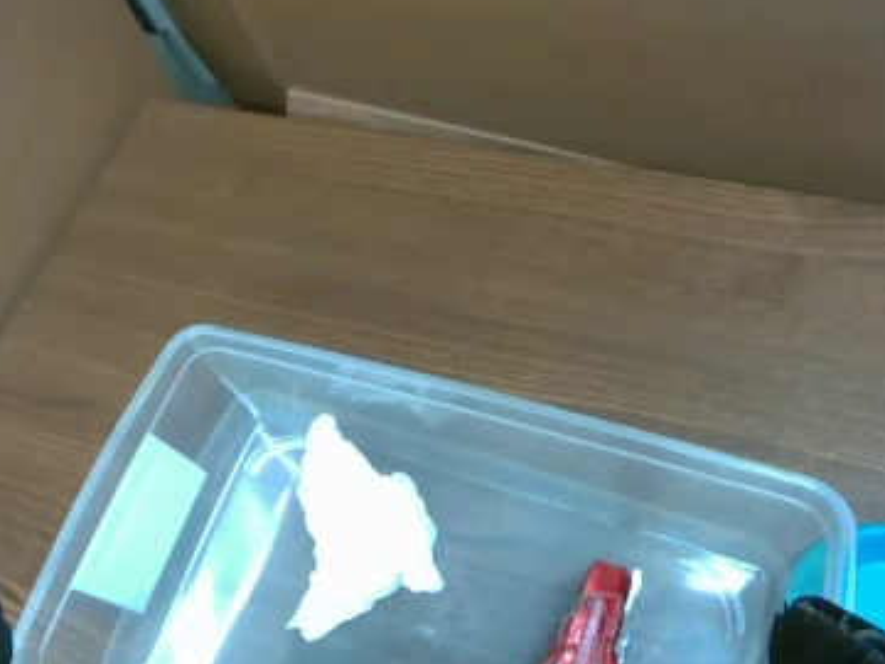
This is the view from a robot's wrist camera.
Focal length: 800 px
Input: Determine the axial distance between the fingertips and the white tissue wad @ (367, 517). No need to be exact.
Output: It's 10 in.
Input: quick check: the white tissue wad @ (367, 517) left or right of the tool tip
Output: Left, no doubt.
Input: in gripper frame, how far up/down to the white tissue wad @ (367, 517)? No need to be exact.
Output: Go 7 in down.
